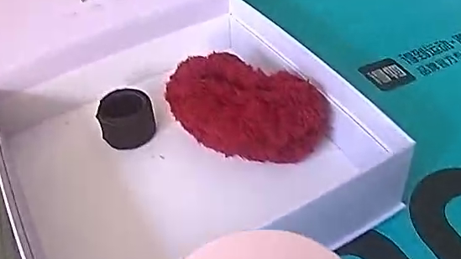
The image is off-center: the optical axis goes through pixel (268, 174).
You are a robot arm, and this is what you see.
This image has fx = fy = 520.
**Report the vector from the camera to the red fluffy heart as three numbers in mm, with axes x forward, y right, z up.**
(387, -17, 35)

